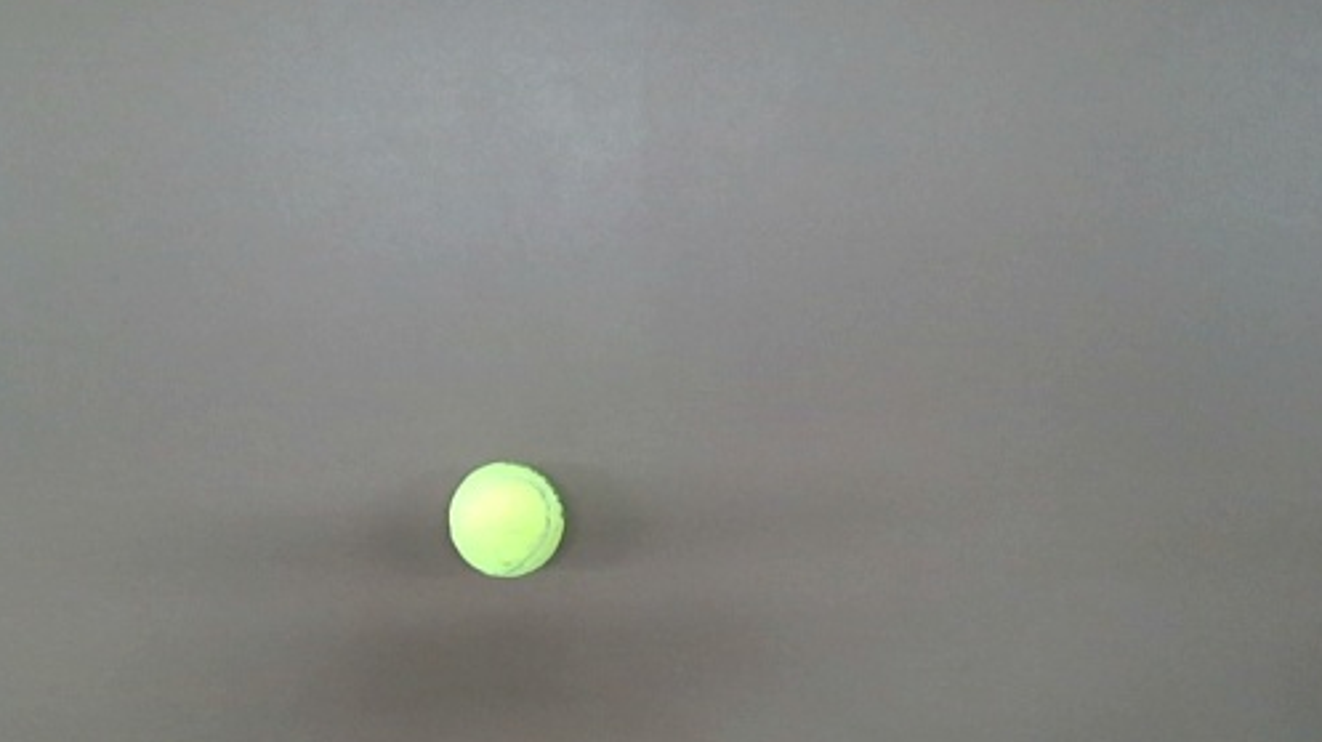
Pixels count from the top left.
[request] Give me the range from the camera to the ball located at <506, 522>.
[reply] 58.0 cm
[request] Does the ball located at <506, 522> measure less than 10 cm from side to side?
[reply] yes
